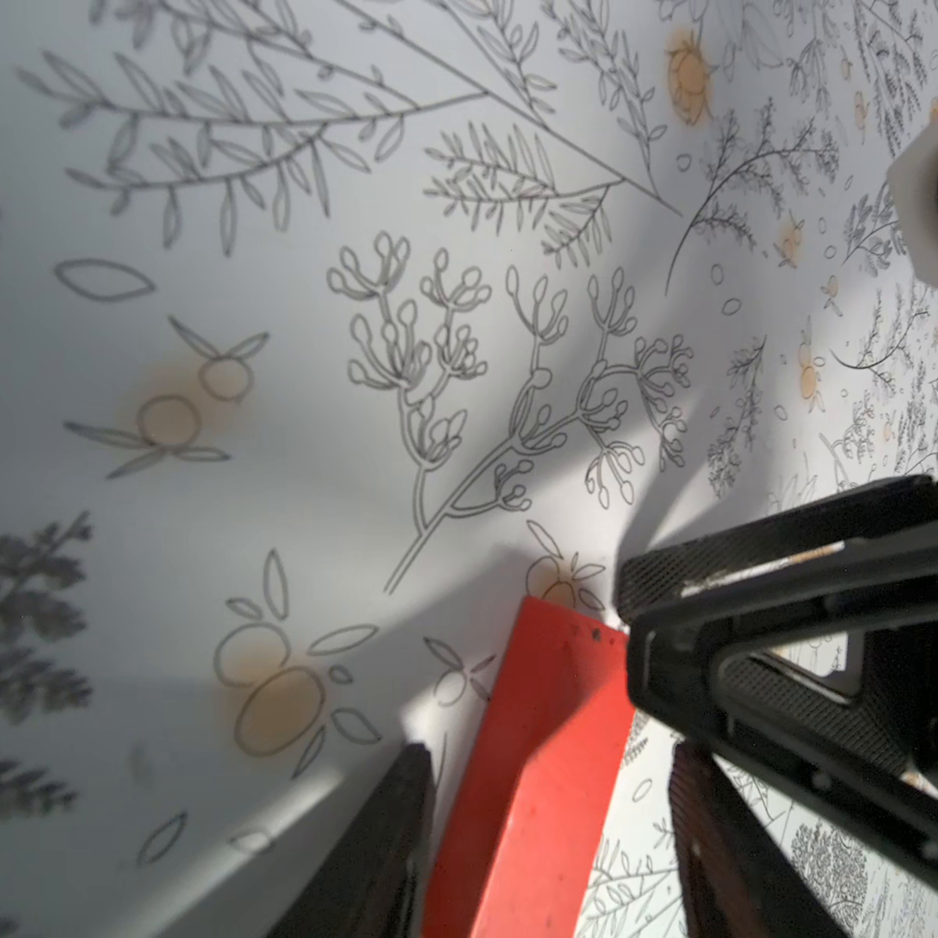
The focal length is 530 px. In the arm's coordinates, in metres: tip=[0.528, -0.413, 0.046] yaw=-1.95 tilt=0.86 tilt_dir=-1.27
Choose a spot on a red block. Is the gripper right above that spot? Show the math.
Red block: at (509, 881)
Going straight down, the gripper lands at: (528, 754)
Error right in the image ≈ -0.005 m
Error up in the image ≈ -0.020 m
Image right, in the arm's axes = (cos(yaw), sin(yaw)) = (cos(-1.95), sin(-1.95)) = (-0.370, -0.929)
Image up, in the arm's axes = (-sin(yaw), cos(yaw)) = (0.929, -0.370)
Move = error right · image right + error up · image up = -0.005 · (-0.370, -0.929) + (-0.020) · (0.929, -0.370) = (-0.017, 0.012) m
Goal = tip + move = (0.528, -0.413) + (-0.017, 0.012) = (0.511, -0.401) m
Length of the move = √((-0.017)² + 0.012²) = 0.021 m
Lined up (within 0.02 m)? 0.021 ≥ 0.02, so no
